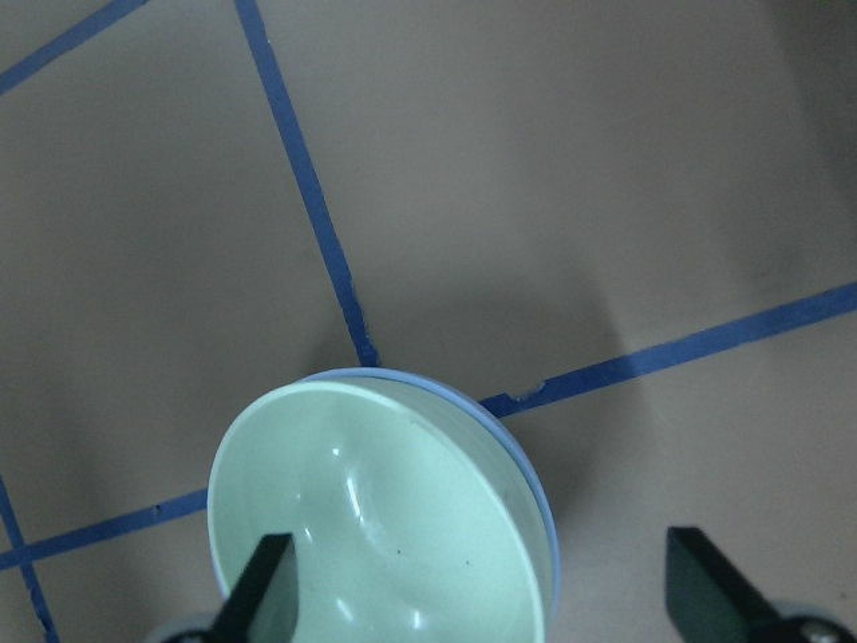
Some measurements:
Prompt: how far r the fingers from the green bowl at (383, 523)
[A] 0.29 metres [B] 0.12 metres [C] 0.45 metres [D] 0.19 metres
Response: [B] 0.12 metres

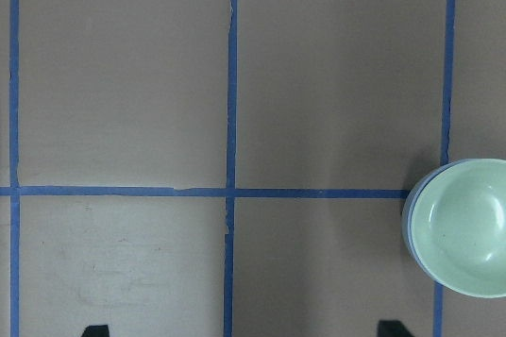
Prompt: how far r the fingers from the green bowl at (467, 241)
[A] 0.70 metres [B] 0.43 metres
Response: [B] 0.43 metres

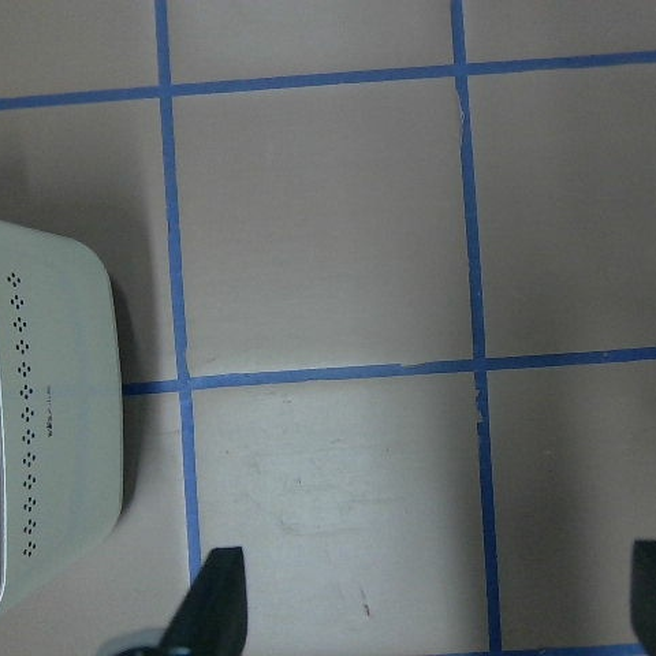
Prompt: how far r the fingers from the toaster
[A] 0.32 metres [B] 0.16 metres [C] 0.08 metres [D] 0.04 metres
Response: [A] 0.32 metres

